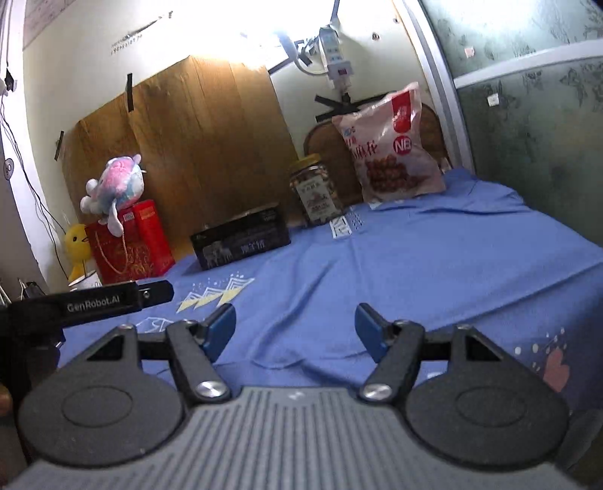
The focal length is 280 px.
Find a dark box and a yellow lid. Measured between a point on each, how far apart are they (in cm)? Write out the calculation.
Dark box: at (254, 232), depth ≈ 55.6 cm
Yellow lid: at (312, 159), depth ≈ 60.3 cm
Offset in the image plane ≈ 20.5 cm
Depth offset = 60.3 − 55.6 = 4.7 cm
Total distance = √(offset in the image plane² + depth offset²) = √(20.5² + 4.7²) = 21.0 cm
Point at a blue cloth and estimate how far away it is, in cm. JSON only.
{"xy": [467, 254], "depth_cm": 28.9}
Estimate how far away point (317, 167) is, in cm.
59.7
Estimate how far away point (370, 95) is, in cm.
63.4
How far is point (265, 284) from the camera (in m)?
0.397
